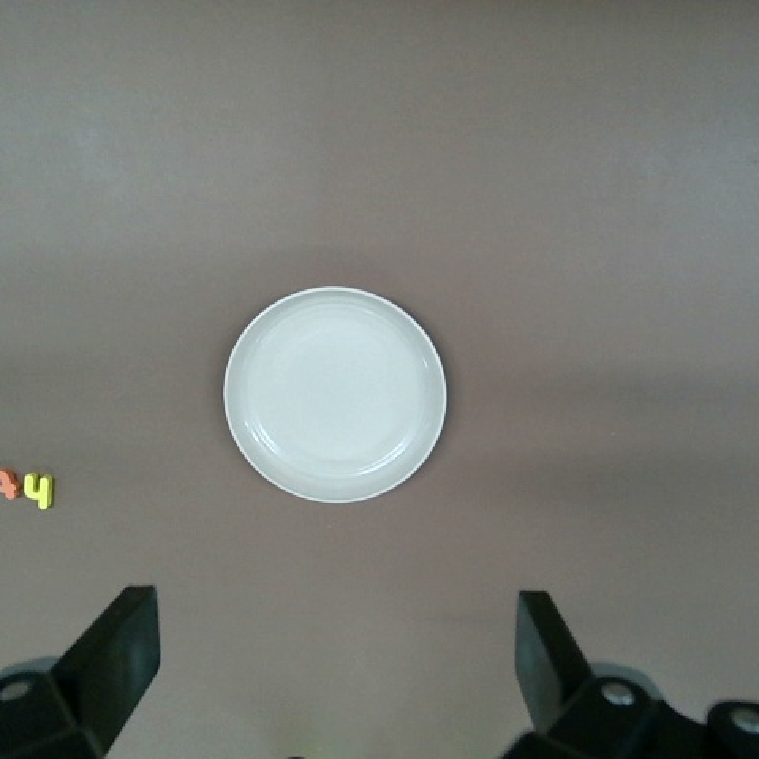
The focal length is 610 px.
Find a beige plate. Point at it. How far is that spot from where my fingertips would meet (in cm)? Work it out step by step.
Where the fingertips would meet: at (343, 604), depth: about 16.4 cm
Beige plate: at (334, 394), depth: about 56.7 cm
Forward = object depth - fingertip depth = 56.7 - 16.4 = 40.3 cm
Right of the fingertips: about -3.5 cm
Down from the fingertips: about -4.8 cm
Distance = sqrt(forward^2 + right^2 + down^2) = sqrt(40.3^2 + (-3.5)^2 + (-4.8)^2) = 40.7 cm
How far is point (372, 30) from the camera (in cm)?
50.2
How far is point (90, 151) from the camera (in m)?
0.53
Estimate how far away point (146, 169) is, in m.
0.53
